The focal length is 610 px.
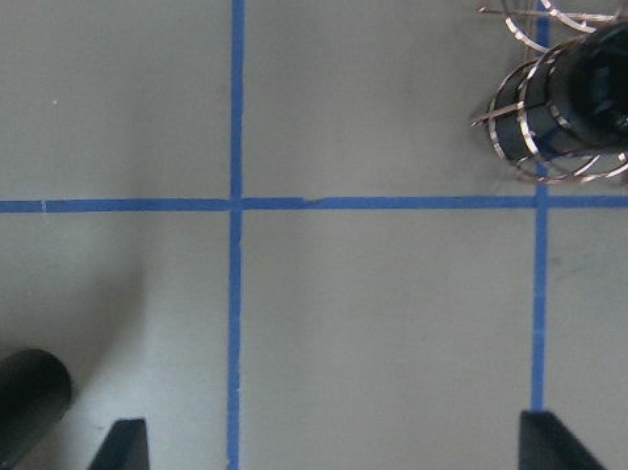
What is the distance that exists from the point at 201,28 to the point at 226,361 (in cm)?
27.0

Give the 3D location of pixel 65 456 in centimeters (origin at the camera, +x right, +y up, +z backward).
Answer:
(-20.4, -18.1, -49.9)

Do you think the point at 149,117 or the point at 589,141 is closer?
the point at 589,141

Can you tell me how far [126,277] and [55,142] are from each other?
124mm

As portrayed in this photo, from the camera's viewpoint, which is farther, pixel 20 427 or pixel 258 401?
pixel 258 401

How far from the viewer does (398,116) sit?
486mm

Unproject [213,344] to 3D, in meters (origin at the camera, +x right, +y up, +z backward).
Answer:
(-0.082, -0.089, -0.495)

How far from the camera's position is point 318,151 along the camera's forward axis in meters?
0.49

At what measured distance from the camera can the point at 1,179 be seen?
0.48 m

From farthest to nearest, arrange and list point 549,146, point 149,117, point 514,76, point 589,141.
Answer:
point 149,117 > point 514,76 > point 549,146 > point 589,141

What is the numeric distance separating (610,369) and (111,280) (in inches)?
16.15

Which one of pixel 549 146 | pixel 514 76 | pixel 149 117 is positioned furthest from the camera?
pixel 149 117

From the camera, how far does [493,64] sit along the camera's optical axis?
48.5 cm

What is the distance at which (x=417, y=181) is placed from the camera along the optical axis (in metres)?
0.49

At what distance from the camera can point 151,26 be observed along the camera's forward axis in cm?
47.4

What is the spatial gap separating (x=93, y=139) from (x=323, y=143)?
0.19 meters

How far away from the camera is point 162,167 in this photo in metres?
0.48

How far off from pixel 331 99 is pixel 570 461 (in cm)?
39.1

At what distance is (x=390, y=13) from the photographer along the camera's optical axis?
47.9cm

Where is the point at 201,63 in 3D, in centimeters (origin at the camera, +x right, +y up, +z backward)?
(-9.0, 13.8, -47.8)

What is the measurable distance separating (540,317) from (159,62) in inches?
14.53

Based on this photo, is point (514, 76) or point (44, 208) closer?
point (514, 76)

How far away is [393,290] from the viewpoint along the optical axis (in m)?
0.50
